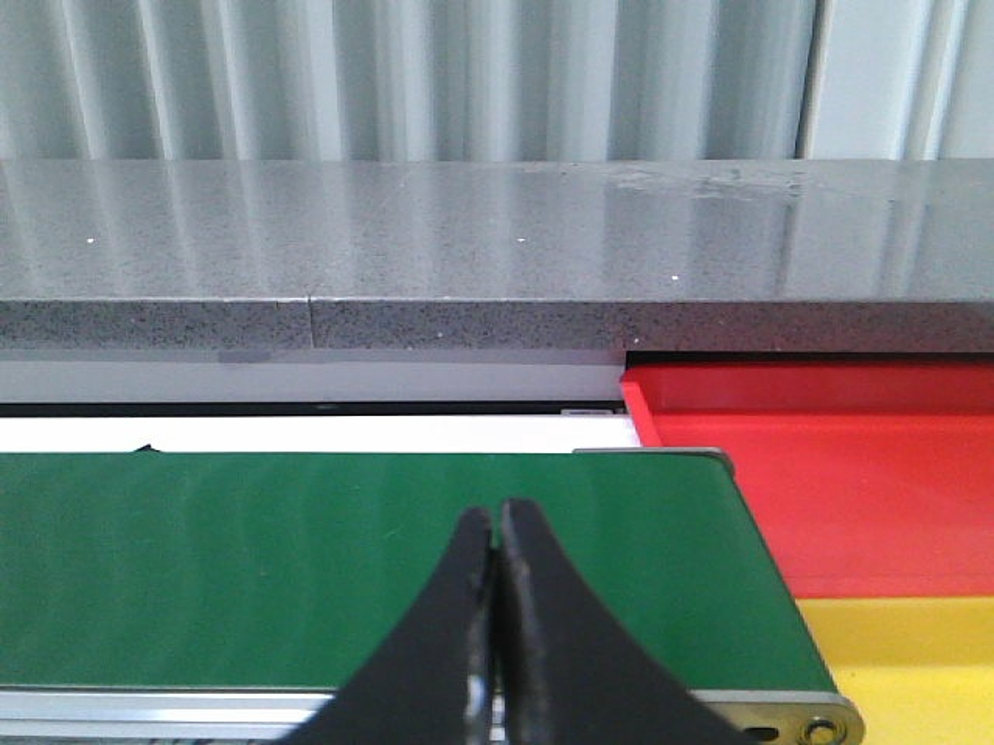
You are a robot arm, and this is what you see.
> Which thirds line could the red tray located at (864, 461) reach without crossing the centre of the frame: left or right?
Right.
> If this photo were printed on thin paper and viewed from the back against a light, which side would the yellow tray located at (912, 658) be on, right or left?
Left.
